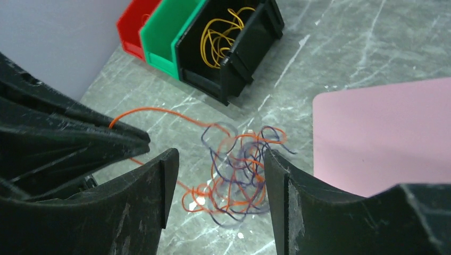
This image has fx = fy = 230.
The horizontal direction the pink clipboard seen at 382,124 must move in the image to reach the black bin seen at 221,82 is left.
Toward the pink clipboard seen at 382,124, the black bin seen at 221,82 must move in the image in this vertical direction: down.
